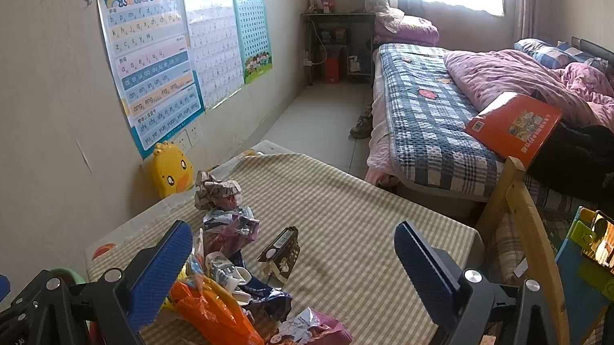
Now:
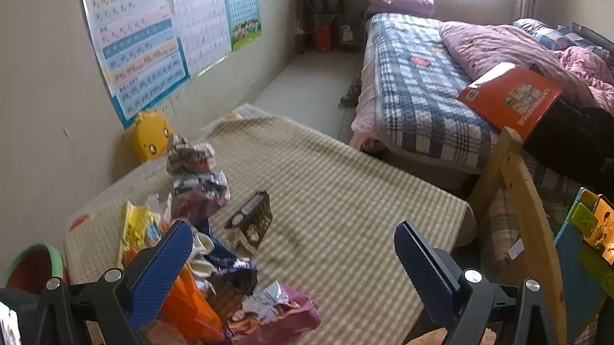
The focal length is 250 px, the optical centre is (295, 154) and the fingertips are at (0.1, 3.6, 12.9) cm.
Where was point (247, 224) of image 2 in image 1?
[279, 257]
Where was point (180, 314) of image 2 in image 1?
[221, 337]
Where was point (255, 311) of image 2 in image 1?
[291, 334]
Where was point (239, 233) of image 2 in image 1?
[273, 266]
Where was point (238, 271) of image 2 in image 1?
[273, 299]
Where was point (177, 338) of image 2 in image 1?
out of view
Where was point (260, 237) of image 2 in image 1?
[290, 268]
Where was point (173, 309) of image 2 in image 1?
[213, 333]
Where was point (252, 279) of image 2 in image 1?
[285, 306]
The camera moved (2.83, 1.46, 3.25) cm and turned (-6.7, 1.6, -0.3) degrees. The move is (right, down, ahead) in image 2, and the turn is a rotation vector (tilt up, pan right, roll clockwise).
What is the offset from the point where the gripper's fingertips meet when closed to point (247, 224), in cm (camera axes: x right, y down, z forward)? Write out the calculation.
In image 1: (279, 257)
Lens distortion: too large to triangulate
Depth by eye ≈ 28.9 cm
Right of the camera ≈ -5.8 cm
Down from the camera ≈ 8.4 cm
Offset = (right, down, depth) - fingertips = (-5.8, 8.4, 28.9) - (0.1, 3.6, 12.9) = (-5.9, 4.8, 16.0) cm
Is that point where the fingertips would close? no
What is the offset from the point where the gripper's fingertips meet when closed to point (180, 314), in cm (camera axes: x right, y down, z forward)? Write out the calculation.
In image 1: (221, 337)
Lens distortion: too large to triangulate
Depth by eye ≈ 15.9 cm
Right of the camera ≈ -9.5 cm
Down from the camera ≈ 13.3 cm
Offset = (right, down, depth) - fingertips = (-9.5, 13.3, 15.9) - (0.1, 3.6, 12.9) = (-9.6, 9.7, 3.0) cm
Is that point where the fingertips would close? no
